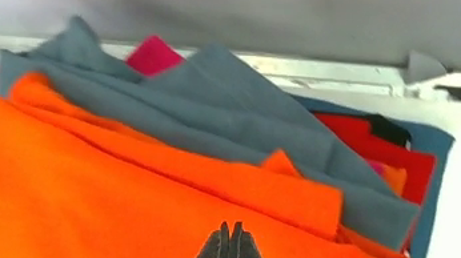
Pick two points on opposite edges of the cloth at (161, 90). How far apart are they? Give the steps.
True size ≈ 18.7 cm
Edges: (42, 43), (382, 178)
Size in the image = √((382 − 42)² + (178 − 43)²) = 366 px
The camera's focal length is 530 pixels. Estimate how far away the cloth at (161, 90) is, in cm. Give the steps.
Depth = focal length × true size / size in the image = 530 × 18.7 / 366 = 27.1 cm
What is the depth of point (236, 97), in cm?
27.0
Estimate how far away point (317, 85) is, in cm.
37.6
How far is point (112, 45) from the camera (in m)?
0.407
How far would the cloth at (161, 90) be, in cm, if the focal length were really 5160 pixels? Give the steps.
Depth = focal length × true size / size in the image = 5160 × 18.7 / 366 = 263.6 cm
